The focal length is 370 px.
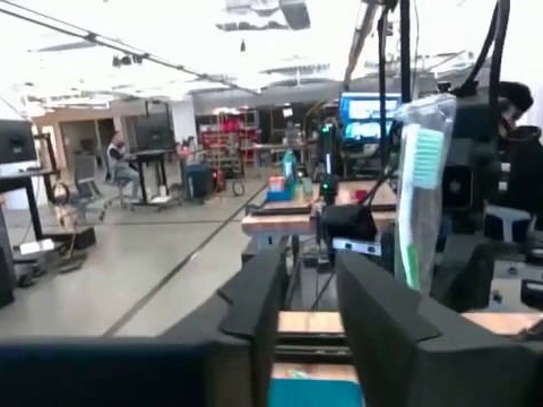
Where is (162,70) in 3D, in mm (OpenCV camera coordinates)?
(-1641, -2000, 5524)

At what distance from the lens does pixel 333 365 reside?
25.43 inches

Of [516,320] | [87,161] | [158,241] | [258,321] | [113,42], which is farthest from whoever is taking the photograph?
[87,161]

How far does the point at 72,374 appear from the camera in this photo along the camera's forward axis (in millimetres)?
35

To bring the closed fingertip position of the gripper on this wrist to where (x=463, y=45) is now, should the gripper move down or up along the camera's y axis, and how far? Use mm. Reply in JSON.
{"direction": "up", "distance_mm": 2027}

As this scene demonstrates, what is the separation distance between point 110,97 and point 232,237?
10.257ft

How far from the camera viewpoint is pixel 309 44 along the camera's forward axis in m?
5.362

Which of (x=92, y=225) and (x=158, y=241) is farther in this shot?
(x=92, y=225)

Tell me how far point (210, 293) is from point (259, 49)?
387.1cm

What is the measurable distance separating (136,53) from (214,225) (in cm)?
265.5

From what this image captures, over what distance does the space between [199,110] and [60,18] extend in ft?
7.157

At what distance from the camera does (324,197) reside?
179.9cm

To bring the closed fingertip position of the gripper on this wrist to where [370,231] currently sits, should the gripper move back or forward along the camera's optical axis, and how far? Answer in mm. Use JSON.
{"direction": "forward", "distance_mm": 196}

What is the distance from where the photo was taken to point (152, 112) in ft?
18.561

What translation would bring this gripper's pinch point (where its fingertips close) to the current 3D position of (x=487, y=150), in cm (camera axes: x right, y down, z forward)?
(15.4, -6.0, 16.9)

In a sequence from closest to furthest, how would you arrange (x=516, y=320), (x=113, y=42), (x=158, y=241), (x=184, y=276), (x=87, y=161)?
1. (x=516, y=320)
2. (x=184, y=276)
3. (x=158, y=241)
4. (x=113, y=42)
5. (x=87, y=161)

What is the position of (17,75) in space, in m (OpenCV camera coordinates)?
(-3.494, -1.767, 5.043)

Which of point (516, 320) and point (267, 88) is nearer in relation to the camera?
point (516, 320)

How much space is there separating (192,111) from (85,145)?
1.693 metres

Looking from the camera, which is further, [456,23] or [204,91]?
[204,91]

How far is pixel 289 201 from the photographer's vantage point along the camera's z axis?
203.3 cm

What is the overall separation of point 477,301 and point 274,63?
18.377ft

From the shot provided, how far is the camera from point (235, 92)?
18.834 feet

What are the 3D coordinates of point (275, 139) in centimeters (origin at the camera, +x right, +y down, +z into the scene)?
(6.5, -101.9, 585.8)

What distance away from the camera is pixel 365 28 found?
4601mm

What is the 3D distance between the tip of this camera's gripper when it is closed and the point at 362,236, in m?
0.206

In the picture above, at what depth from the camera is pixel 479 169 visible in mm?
268
